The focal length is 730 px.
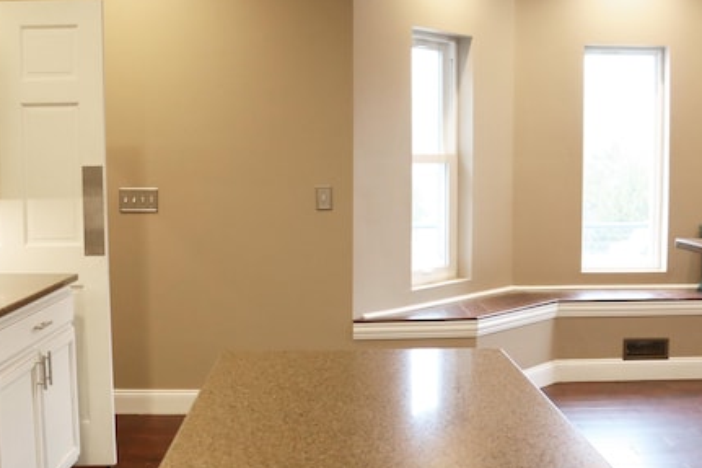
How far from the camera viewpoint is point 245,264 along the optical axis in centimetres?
384

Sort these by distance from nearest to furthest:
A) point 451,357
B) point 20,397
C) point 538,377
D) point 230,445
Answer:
point 230,445 < point 451,357 < point 20,397 < point 538,377

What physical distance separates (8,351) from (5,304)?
0.16m

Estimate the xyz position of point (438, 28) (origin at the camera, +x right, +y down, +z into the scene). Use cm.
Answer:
(51, -120, 428)

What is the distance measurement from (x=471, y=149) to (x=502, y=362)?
3.09m

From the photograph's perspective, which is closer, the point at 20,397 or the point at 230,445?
the point at 230,445

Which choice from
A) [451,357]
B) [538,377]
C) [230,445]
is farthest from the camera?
[538,377]

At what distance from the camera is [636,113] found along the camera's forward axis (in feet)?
16.4

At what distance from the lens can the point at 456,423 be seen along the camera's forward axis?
1191 mm

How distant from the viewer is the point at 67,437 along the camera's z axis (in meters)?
2.86

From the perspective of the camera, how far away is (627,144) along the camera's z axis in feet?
16.4

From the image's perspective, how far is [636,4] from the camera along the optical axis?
4857 mm

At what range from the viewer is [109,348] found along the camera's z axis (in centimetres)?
310

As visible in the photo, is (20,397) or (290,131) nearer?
(20,397)

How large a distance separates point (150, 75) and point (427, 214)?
6.04 ft

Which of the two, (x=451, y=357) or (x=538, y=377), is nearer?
(x=451, y=357)

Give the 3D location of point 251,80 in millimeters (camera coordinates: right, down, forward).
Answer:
(-520, -800, 3781)

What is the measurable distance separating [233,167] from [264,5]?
0.85 m

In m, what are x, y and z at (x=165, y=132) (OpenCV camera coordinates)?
(-0.97, -0.53, 3.77)

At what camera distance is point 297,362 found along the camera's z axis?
153cm

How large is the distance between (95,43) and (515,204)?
290 centimetres

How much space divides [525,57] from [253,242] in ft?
7.34

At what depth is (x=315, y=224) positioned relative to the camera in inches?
151
